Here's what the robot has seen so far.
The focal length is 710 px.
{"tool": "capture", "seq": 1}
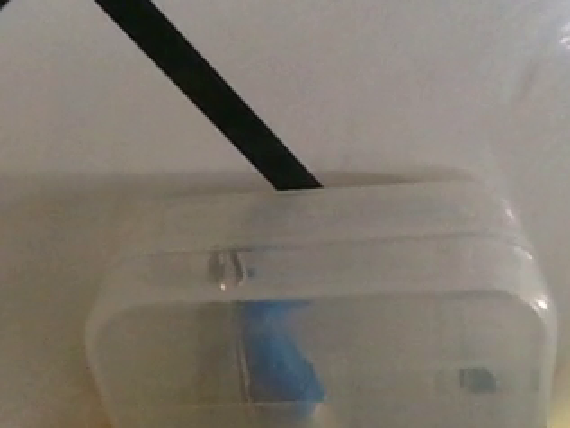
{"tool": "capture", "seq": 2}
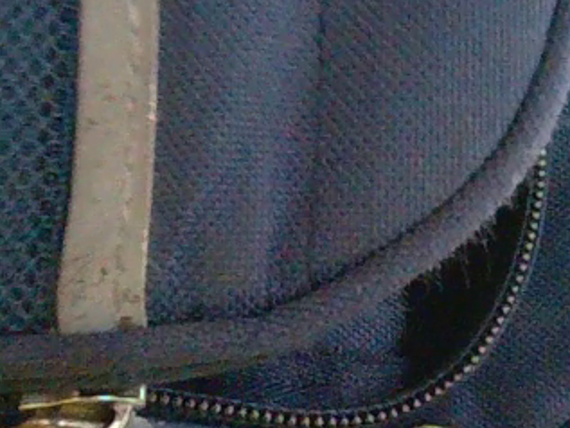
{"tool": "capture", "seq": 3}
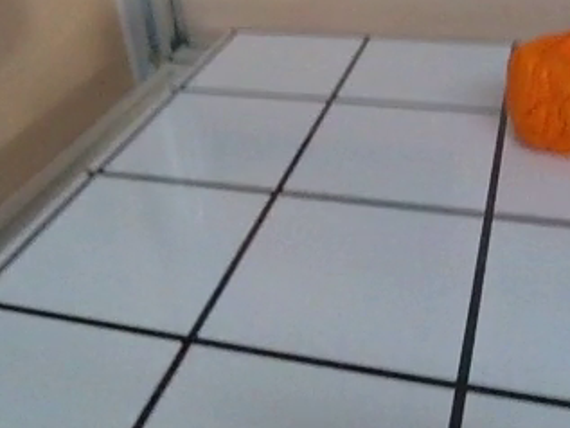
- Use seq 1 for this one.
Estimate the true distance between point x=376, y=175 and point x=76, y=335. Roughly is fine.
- Between point x=376, y=175 and point x=76, y=335, the distance is 0.04 m.
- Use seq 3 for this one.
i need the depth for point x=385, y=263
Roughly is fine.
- Point x=385, y=263 is at a depth of 0.29 m.
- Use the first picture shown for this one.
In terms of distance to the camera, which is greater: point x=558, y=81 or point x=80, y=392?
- Between point x=558, y=81 and point x=80, y=392, the object deeper in the scene is point x=80, y=392.
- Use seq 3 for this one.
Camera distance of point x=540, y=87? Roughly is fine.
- Seen from the camera, point x=540, y=87 lies at a depth of 0.33 m.
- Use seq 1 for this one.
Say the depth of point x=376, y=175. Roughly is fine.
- The photo places point x=376, y=175 at a depth of 0.07 m.
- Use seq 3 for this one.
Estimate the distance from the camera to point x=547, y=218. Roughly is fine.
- In camera coordinates, point x=547, y=218 has a depth of 0.30 m.
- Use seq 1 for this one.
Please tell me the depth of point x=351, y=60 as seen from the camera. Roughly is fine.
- The scene depth at point x=351, y=60 is 0.06 m.
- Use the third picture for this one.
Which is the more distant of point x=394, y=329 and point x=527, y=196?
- Between point x=394, y=329 and point x=527, y=196, the more distant from the lens is point x=527, y=196.
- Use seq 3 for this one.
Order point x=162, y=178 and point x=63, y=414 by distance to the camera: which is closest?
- Comparing how far point x=162, y=178 and point x=63, y=414 are from the camera, the nearer is point x=63, y=414.
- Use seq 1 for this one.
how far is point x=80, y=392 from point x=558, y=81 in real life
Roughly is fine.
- Between point x=558, y=81 and point x=80, y=392, the distance is 0.07 m.
